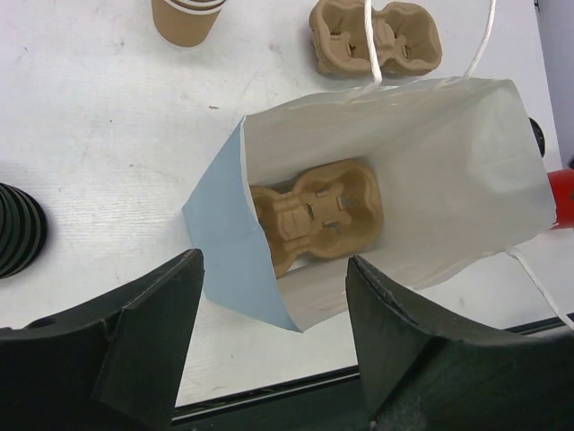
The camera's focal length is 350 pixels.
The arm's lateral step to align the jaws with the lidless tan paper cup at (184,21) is 10.6 cm left.
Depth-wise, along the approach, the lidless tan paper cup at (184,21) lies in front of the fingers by 31.0 cm.
